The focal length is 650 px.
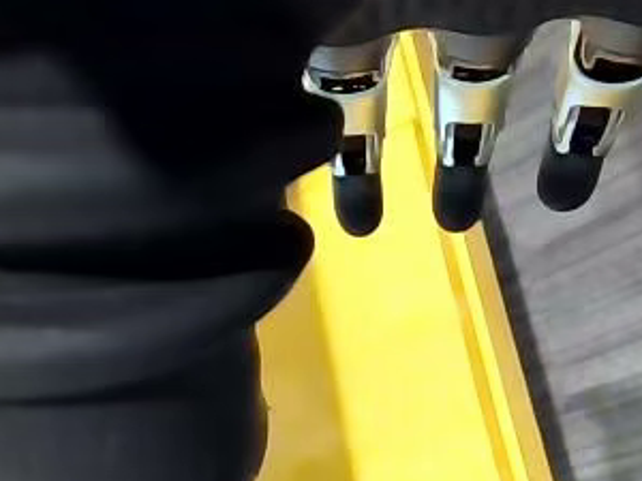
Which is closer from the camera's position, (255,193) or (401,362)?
(255,193)

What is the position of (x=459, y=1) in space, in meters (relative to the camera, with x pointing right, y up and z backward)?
(0.016, 0.027, -0.080)

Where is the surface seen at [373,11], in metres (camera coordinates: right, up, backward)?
(0.006, 0.026, -0.082)

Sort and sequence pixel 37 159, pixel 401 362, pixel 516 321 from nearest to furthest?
pixel 37 159, pixel 401 362, pixel 516 321

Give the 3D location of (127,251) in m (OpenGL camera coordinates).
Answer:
(-0.014, -0.001, -0.048)

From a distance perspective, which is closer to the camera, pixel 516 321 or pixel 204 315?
pixel 204 315

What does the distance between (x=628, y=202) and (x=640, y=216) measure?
0.02 metres

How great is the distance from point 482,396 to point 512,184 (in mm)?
335

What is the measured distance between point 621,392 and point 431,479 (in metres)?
0.25

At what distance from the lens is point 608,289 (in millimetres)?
629

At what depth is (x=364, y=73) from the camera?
12.6 centimetres

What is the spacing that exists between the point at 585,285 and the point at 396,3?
2.055 ft

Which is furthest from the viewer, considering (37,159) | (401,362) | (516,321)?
(516,321)

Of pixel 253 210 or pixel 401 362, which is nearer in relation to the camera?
pixel 253 210

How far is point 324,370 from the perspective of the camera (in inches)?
21.64

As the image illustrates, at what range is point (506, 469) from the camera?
1.417 ft

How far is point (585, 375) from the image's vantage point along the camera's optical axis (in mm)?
618

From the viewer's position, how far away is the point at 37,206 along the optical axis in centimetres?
4.5

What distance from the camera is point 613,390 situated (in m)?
0.60

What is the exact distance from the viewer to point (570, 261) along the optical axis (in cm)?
66.3

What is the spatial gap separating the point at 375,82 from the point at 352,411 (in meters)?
0.42

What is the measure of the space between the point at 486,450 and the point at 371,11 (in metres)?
0.41

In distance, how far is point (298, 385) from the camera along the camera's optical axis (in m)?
0.56
